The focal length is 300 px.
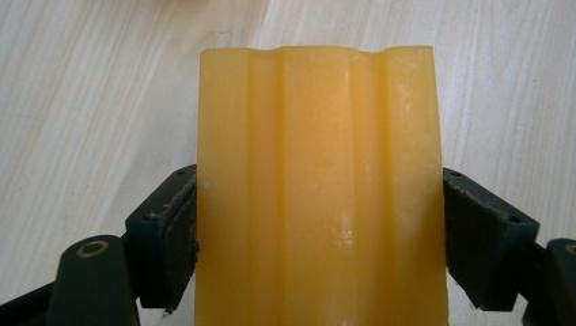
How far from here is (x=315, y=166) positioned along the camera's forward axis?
0.253ft

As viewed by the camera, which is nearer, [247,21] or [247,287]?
[247,287]

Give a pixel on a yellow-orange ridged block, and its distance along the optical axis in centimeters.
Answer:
[315, 189], 7.7 centimeters

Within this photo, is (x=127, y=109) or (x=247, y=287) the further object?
(x=127, y=109)

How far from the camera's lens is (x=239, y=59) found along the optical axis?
0.08m

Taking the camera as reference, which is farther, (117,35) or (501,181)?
(117,35)

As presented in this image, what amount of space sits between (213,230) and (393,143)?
0.05 m

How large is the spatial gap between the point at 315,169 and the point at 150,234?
42mm

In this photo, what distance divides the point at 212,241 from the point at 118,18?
0.572 ft

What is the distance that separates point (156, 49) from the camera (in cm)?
17.8

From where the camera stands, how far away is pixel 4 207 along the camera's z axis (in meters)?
0.17

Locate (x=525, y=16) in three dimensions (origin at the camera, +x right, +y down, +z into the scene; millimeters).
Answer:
(137, -85, 169)

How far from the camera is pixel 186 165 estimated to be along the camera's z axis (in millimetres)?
167

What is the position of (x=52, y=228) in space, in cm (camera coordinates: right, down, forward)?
(-13.4, 3.7, 16.6)

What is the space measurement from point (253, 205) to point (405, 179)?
0.04 metres

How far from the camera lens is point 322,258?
75 millimetres

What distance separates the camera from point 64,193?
0.17m

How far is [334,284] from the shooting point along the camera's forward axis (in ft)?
0.24
